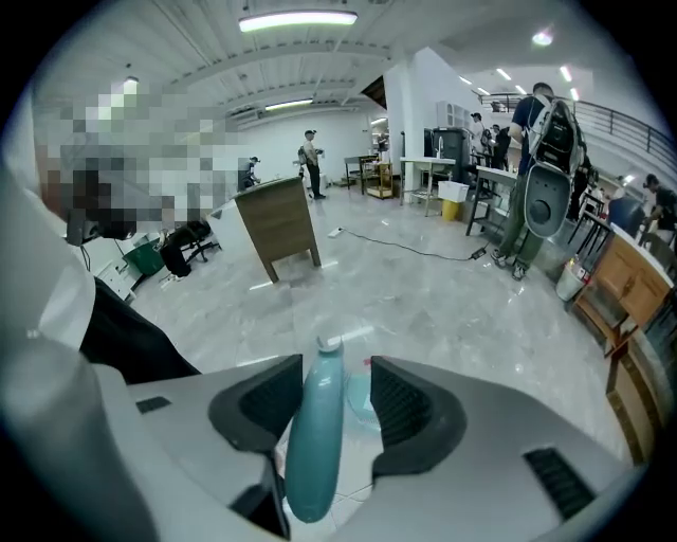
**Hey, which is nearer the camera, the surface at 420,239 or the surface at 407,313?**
surface at 407,313

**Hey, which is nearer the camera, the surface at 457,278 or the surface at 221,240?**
surface at 457,278

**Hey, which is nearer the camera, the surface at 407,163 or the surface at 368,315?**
surface at 368,315

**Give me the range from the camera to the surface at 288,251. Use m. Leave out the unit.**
1.23

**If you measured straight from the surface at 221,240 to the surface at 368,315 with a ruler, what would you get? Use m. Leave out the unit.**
2.29

